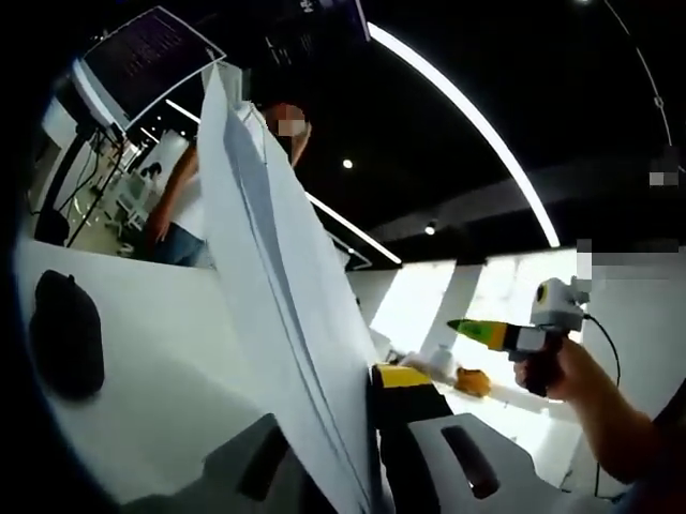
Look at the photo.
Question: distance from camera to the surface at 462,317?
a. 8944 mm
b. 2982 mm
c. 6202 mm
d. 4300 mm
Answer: b

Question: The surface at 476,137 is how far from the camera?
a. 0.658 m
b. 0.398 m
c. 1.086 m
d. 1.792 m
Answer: d

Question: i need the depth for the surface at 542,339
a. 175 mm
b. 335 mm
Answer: a

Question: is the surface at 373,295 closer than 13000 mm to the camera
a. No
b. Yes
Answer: b

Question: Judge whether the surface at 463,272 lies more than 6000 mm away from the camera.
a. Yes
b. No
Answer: b

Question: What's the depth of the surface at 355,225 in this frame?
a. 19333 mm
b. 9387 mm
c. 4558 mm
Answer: c

